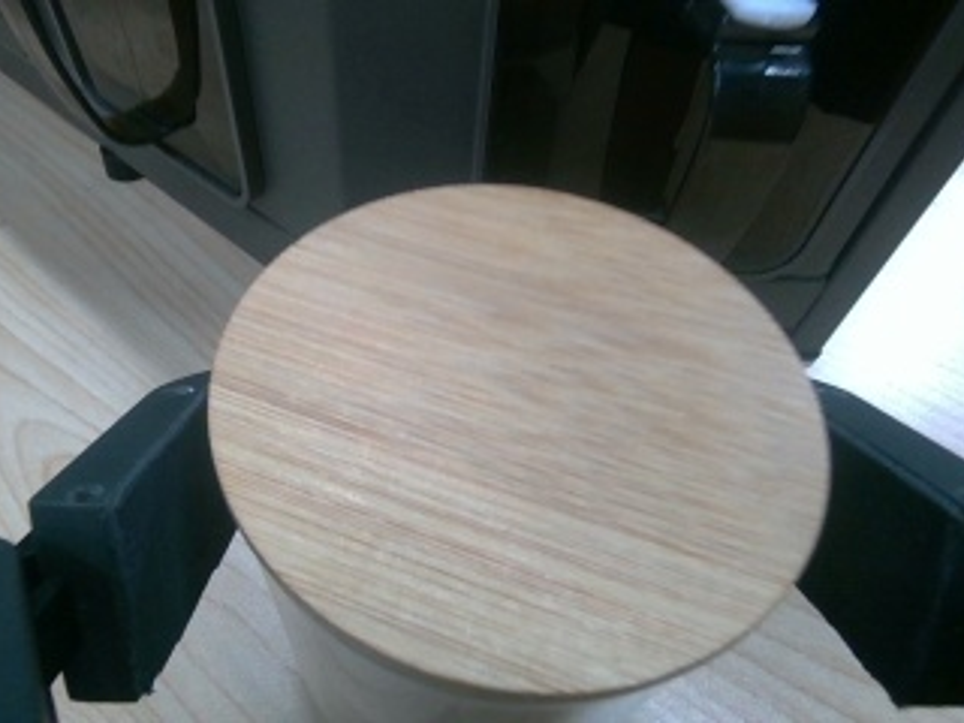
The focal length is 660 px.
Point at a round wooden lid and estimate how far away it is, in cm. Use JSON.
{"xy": [519, 444], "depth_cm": 6.1}
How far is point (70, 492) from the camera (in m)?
0.063
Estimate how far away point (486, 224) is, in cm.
7.8
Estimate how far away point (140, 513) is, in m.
0.066
